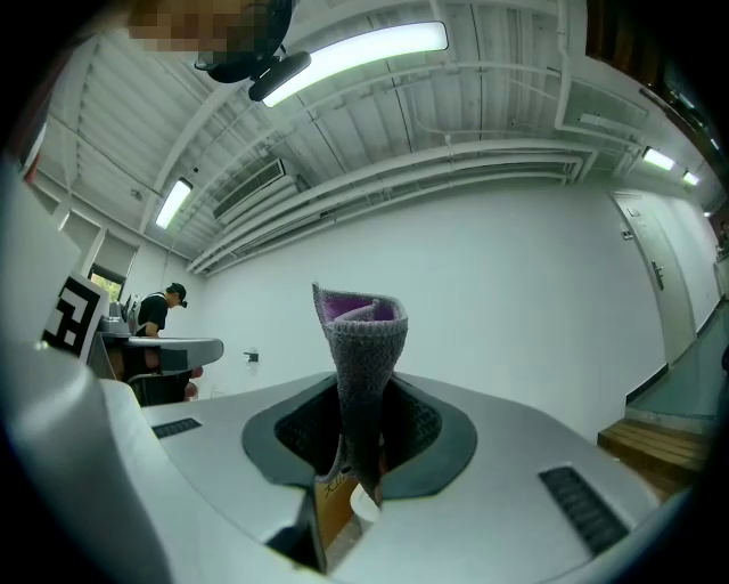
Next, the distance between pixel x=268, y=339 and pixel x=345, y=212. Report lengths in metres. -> Estimated: 1.608 metres.
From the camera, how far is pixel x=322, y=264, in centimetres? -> Estimated at 176.5 centimetres.
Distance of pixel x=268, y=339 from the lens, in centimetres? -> Maybe 167.4 centimetres.
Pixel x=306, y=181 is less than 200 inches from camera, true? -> Yes.
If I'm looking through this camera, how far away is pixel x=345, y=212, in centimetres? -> The depth is 176.2 centimetres.
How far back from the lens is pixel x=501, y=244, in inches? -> The depth is 46.8 inches.
